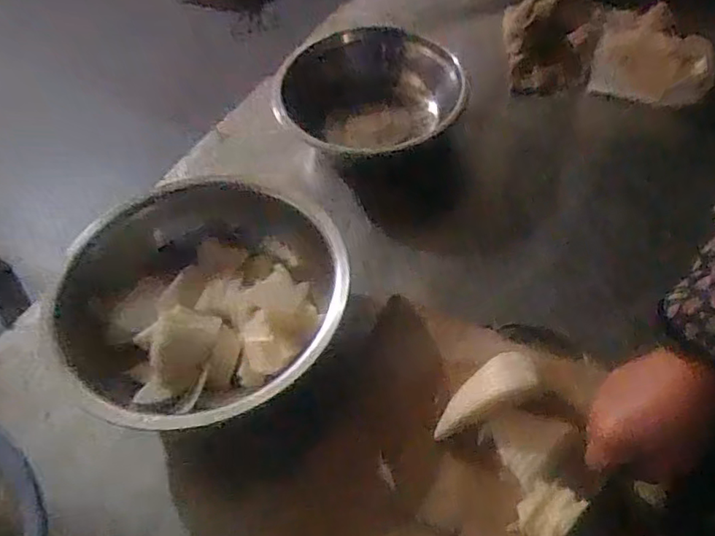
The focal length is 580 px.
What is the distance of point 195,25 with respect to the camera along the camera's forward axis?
5.264ft

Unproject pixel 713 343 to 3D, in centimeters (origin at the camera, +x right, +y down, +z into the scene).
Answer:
(21.9, 4.5, 32.0)

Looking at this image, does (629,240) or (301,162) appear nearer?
(629,240)

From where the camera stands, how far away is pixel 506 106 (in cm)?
75.8

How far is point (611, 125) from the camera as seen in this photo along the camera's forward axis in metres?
0.72

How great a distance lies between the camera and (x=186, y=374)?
0.56 metres

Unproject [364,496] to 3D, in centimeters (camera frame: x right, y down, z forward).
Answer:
(0.7, 19.8, 48.4)

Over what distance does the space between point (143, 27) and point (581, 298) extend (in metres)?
1.37

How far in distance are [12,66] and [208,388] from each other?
1.33 meters

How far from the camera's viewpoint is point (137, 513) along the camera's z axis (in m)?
0.51

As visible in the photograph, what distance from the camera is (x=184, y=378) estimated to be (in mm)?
555

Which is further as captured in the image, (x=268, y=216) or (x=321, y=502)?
(x=268, y=216)

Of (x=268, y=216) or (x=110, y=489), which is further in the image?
(x=268, y=216)

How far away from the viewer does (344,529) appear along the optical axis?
471mm

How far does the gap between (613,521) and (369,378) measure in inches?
9.71

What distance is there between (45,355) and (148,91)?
4.037 ft

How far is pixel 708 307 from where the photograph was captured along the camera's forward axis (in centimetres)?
32.6

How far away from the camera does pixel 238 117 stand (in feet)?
2.59

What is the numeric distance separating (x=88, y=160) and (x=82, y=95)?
184 millimetres

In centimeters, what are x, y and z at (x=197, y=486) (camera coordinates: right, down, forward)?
(-13.3, 18.7, 50.4)

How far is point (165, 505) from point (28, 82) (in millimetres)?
1349

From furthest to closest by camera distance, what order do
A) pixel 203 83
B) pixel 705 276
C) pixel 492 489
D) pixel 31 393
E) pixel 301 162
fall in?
1. pixel 203 83
2. pixel 301 162
3. pixel 31 393
4. pixel 492 489
5. pixel 705 276

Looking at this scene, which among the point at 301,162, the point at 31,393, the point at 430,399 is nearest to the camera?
the point at 430,399
